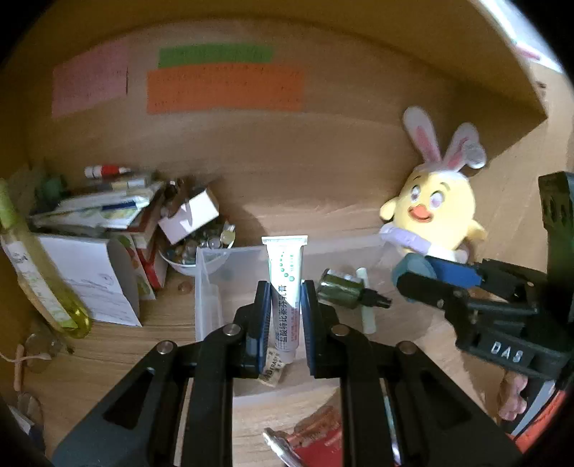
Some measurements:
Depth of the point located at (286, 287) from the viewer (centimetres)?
11.9 centimeters, roughly.
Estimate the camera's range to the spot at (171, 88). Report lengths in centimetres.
20.4 centimeters.
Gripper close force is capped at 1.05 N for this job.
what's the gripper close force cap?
The close force is capped at 1.05 N.
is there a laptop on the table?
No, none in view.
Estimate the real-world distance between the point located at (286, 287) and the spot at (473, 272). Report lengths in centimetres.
Straight line: 14.8 centimeters.
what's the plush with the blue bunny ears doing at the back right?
Its bunny ears are pink and white, not blue, and it's just sitting behind the bin.
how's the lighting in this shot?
Warm and fairly dim
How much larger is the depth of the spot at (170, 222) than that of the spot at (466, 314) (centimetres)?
About 15.1 centimeters further away.
